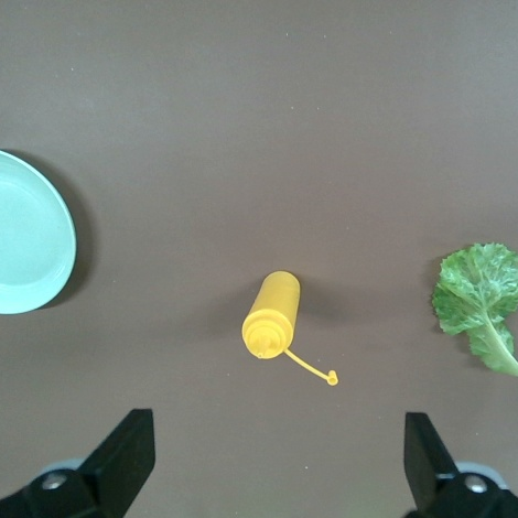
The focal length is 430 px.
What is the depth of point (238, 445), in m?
0.595
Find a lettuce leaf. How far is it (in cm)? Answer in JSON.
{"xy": [481, 287], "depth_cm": 50.3}
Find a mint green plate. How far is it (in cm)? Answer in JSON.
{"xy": [15, 236], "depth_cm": 51.3}
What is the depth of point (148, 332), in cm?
55.0
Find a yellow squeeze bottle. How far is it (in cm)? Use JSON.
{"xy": [268, 325], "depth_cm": 38.2}
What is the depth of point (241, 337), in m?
0.549
